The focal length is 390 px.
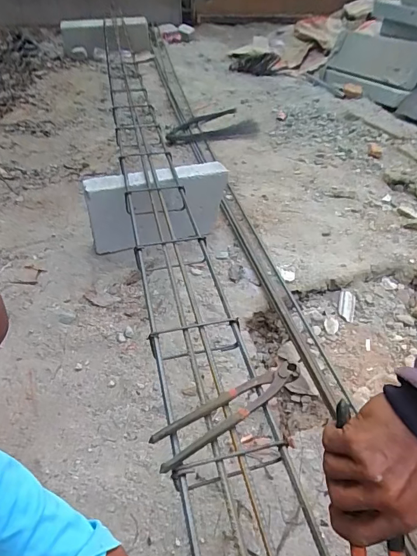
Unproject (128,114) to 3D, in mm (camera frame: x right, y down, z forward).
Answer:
(-353, -718, 1732)

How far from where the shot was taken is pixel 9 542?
12.32 inches

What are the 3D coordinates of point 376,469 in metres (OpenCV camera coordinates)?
(0.132, 0.150, 0.308)

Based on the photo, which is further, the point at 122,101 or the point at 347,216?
the point at 122,101

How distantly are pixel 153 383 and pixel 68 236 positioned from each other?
0.622 metres

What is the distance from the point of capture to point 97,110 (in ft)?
6.832

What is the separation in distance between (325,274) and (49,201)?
94.3 centimetres

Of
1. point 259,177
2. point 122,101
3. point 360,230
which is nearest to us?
point 360,230

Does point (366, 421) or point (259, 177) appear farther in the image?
point (259, 177)

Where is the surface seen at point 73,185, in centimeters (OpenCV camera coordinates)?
(-50.4, -34.5, 146.7)

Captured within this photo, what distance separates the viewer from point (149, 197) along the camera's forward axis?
0.947m

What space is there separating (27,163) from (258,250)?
43.89 inches

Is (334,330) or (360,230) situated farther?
(360,230)

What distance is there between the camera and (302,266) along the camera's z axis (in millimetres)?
1019

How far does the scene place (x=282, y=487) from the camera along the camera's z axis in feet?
2.038

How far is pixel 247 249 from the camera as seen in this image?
3.473 ft

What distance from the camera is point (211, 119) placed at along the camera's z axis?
6.219 feet

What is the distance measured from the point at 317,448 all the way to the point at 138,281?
565 millimetres

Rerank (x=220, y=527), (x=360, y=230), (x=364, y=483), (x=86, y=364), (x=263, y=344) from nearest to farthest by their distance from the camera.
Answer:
1. (x=364, y=483)
2. (x=220, y=527)
3. (x=86, y=364)
4. (x=263, y=344)
5. (x=360, y=230)

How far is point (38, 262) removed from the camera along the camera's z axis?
107.5 centimetres

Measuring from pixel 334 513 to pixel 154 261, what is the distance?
783mm

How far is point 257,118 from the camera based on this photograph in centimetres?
177.0

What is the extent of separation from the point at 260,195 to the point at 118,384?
0.791 meters
